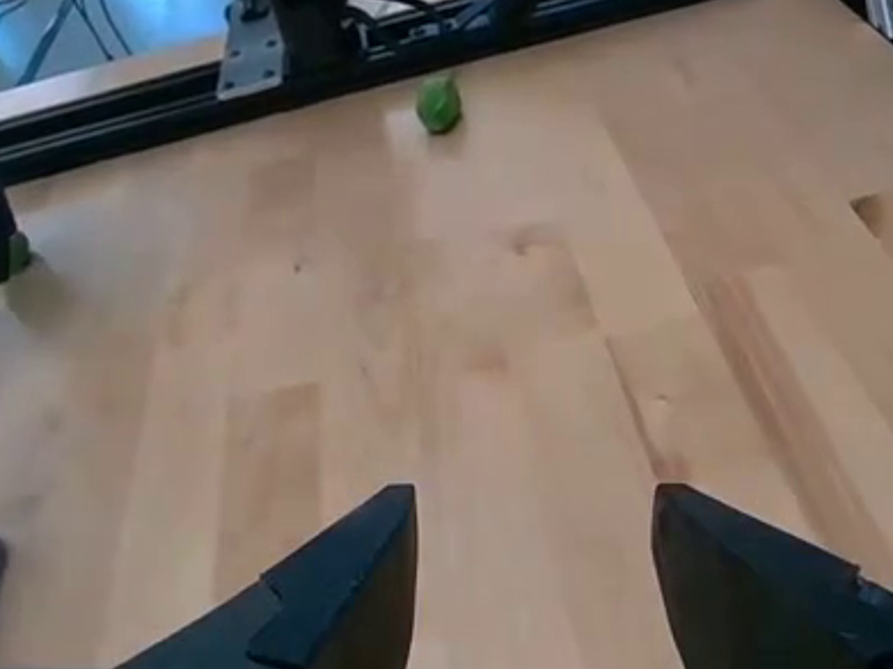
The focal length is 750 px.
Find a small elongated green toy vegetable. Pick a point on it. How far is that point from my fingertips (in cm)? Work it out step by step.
Where the fingertips would meet: pixel (540, 531), depth ≈ 11.0 cm
Small elongated green toy vegetable: pixel (436, 106), depth ≈ 47.7 cm
Forward = object depth − fingertip depth = 47.7 − 11.0 = 36.7 cm
Right of the fingertips ≈ -3.3 cm
Down from the fingertips ≈ -20.9 cm
Distance = √(forward² + right² + down²) = √(36.7² + (-3.3)² + (-20.9)²) = 42.4 cm
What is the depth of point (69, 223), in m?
0.513
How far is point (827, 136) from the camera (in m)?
0.411
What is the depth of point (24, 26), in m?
3.224
